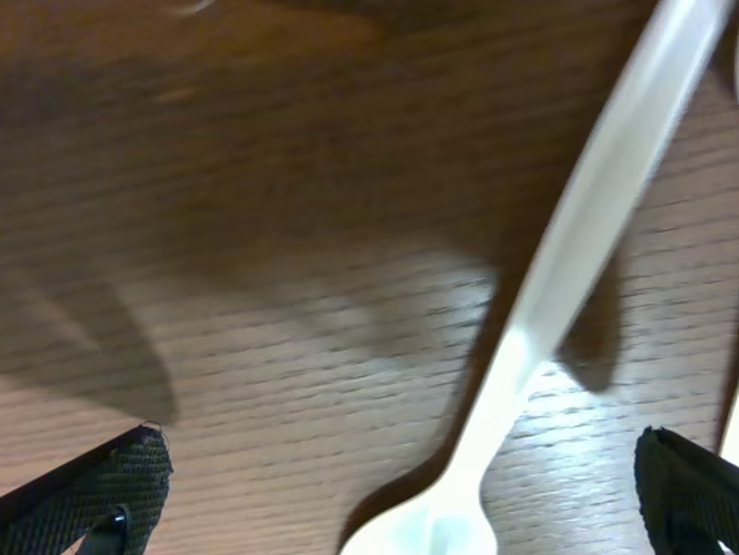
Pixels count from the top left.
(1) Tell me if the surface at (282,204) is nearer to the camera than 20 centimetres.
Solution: yes
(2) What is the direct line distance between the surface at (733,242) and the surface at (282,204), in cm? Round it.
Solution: ~8 centimetres
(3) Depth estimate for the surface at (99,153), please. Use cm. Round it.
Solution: ~8 centimetres
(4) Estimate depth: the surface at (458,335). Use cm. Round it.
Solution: ~10 centimetres
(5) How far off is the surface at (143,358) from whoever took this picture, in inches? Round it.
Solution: ~4 inches
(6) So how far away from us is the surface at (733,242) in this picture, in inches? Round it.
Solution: ~3 inches
